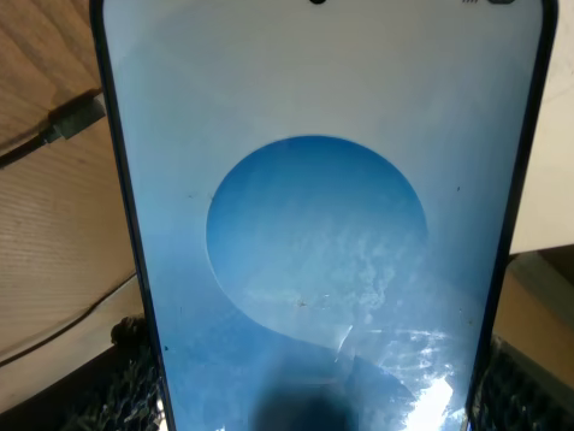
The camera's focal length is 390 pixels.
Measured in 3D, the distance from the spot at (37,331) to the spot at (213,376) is 355 millimeters.
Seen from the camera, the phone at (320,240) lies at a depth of 71 millimeters.
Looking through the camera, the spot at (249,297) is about 76 millimeters away.
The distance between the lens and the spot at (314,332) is 78 millimeters.
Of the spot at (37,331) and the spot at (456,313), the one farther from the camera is the spot at (37,331).
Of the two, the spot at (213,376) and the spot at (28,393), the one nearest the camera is the spot at (213,376).
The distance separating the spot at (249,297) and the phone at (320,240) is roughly 18 millimeters.
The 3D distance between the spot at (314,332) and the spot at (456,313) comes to 28 millimeters.
